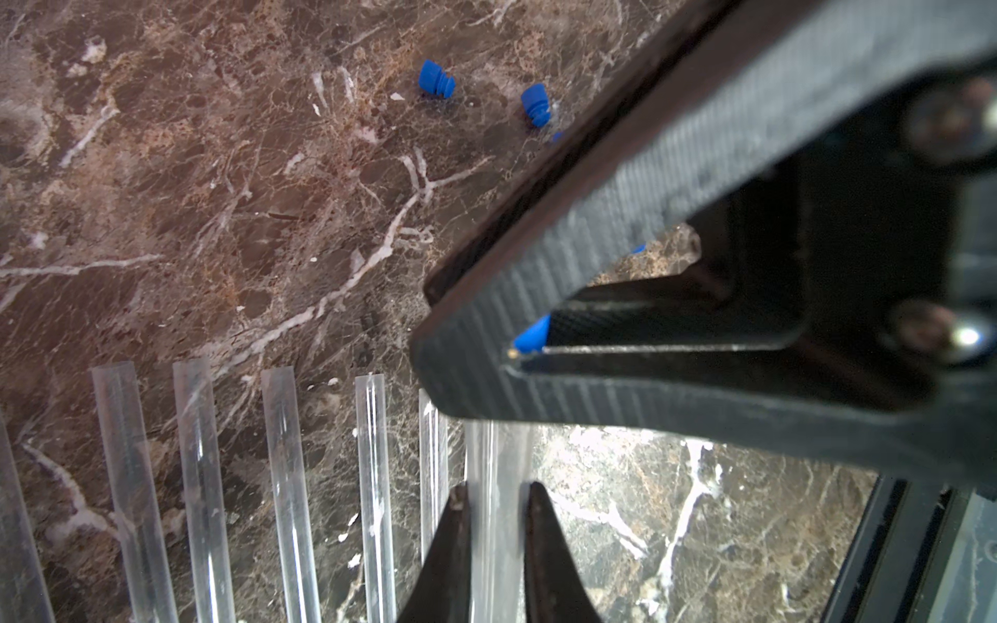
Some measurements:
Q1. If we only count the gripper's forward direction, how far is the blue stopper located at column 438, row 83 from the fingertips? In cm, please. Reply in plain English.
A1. The approach depth from the fingertips to the blue stopper located at column 438, row 83 is about 18.5 centimeters.

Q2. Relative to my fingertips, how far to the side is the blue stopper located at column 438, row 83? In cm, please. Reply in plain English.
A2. The left-right offset of the blue stopper located at column 438, row 83 with respect to the end effector is 3.2 centimeters to the left.

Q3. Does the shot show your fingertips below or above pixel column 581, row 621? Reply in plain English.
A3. In the shot, the fingertips are above pixel column 581, row 621.

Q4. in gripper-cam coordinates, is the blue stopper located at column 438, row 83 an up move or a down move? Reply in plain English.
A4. To point right at the blue stopper located at column 438, row 83, the image-frame shift for the gripper is up.

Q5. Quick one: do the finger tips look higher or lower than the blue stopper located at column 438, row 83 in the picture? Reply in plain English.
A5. The finger tips are lower in the picture.

